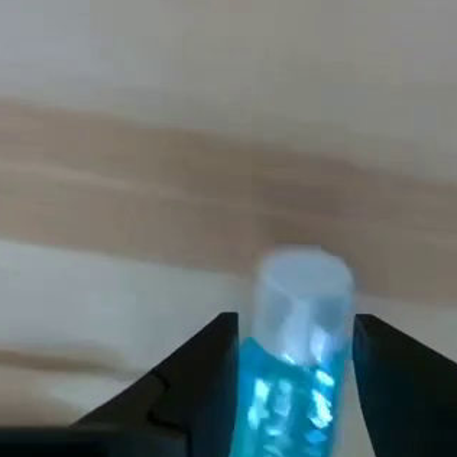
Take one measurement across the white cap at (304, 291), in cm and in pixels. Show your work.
Actual size ~ 3.0 cm
Edges: (301, 363), (306, 248)
Apparent size = sqrt((306 - 301)**2 + (363 - 248)**2) = 115 px
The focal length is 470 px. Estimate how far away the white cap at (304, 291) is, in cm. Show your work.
Depth = focal length * actual size / apparent size = 470 * 3.0 / 115 = 12.3 cm
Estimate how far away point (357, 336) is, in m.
0.100
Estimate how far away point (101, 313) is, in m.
0.130
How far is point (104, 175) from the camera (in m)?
0.110
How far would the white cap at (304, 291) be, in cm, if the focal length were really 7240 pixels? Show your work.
Depth = focal length * actual size / apparent size = 7240 * 3.0 / 115 = 188.9 cm
